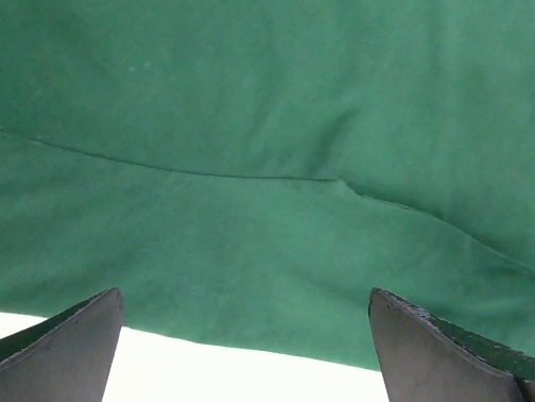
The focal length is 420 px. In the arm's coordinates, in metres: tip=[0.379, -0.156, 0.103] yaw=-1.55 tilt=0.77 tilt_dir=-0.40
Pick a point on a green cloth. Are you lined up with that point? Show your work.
Green cloth: pixel (246, 149)
Going straight down, the gripper lands at: (181, 253)
Offset right in the image ≈ 0.037 m
Offset up in the image ≈ 0.054 m
Image right, in the arm's axes = (cos(yaw), sin(yaw)) = (cos(-1.55), sin(-1.55)) = (0.021, -1.000)
Image up, in the arm's axes = (-sin(yaw), cos(yaw)) = (1.000, 0.021)
Move = offset right × image right + offset up × image up = 0.037 × (0.021, -1.000) + 0.054 × (1.000, 0.021) = (0.055, -0.036) m
Goal = tip + move = (0.379, -0.156) + (0.055, -0.036) = (0.434, -0.192) m
Distance to move = √(0.055² + (-0.036)²) = 0.066 m
Lined up (within 0.02 m)? 0.066 ≥ 0.02, so no
